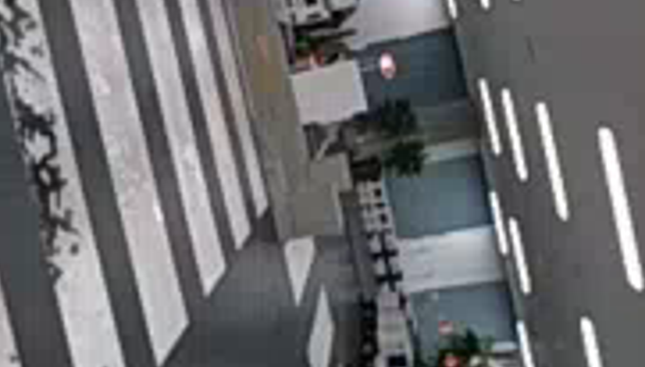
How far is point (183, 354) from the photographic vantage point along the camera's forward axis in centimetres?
365.0

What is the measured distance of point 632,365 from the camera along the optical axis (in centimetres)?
727.7

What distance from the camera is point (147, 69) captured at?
3.89 meters

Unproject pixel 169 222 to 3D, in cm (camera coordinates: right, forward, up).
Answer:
(-76.6, 379.9, -19.6)

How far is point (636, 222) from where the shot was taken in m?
6.21

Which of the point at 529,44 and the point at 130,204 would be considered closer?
the point at 130,204

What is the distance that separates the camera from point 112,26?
346.7 cm

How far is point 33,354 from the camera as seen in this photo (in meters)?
2.26

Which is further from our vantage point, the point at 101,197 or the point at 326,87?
the point at 326,87

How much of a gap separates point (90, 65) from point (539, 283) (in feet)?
29.92

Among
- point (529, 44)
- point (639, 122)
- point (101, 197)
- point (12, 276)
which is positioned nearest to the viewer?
point (12, 276)

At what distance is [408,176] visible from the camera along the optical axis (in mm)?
14560

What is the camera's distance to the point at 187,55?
4790mm

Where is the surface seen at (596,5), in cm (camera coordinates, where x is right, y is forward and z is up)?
(189.9, 586.2, 128.0)

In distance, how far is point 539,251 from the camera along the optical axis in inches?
421.70

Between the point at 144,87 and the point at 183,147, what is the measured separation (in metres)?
0.57

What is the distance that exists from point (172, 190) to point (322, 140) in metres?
5.65

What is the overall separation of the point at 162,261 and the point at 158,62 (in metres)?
1.17

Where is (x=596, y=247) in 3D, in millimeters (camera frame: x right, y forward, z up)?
(2410, 7684, -557)

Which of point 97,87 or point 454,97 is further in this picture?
point 454,97

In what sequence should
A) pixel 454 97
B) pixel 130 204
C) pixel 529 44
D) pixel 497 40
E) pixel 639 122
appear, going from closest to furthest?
pixel 130 204 < pixel 639 122 < pixel 529 44 < pixel 497 40 < pixel 454 97

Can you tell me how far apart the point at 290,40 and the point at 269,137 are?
3.05 meters

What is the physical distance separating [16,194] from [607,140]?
515.1 cm
